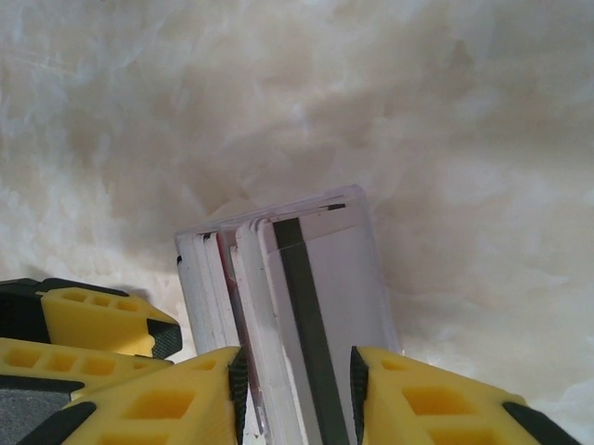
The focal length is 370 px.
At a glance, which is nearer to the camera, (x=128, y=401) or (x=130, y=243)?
(x=128, y=401)

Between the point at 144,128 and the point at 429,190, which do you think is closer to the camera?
the point at 429,190

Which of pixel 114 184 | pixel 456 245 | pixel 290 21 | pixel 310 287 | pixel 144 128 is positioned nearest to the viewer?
pixel 310 287

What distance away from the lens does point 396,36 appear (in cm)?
15.7

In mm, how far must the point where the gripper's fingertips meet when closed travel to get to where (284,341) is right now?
16

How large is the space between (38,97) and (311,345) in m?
0.306

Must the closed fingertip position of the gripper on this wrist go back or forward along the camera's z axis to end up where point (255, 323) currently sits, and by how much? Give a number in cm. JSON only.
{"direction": "forward", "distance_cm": 2.5}

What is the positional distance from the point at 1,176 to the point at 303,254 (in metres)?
0.347

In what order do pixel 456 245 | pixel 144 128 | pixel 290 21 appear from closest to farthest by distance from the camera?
pixel 456 245 → pixel 290 21 → pixel 144 128

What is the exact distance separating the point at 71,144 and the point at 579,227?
0.316 metres

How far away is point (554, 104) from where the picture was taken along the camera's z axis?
0.134 meters

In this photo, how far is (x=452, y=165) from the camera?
0.153m

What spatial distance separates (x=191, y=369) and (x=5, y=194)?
1.162 feet

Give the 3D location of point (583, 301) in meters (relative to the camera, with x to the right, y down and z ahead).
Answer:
(0.109, 0.029, 0.137)

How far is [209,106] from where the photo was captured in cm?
20.9

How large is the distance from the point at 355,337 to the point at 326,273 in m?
0.027

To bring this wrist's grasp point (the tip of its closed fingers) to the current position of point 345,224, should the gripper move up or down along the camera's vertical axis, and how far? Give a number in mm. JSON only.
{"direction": "up", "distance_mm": 36}

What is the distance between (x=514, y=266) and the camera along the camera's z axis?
0.146 m

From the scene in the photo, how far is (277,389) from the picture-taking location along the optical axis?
0.116 metres

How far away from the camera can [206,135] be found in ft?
0.695

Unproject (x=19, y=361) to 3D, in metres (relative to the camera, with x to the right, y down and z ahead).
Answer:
(-0.093, 0.045, 0.121)

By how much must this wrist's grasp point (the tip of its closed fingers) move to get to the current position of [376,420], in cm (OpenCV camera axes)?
(1.5, 0.3, -2.1)

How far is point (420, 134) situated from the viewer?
157mm

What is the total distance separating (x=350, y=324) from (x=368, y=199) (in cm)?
6.6

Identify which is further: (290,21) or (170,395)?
(290,21)

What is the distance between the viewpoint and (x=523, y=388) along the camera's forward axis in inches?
5.90

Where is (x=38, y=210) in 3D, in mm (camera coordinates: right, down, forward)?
(-218, -13, 305)
